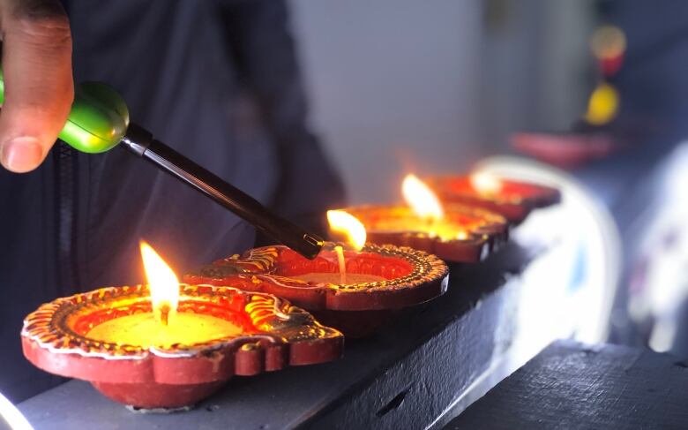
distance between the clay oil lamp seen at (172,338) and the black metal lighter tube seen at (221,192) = 5 centimetres
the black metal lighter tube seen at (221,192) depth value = 42 centimetres
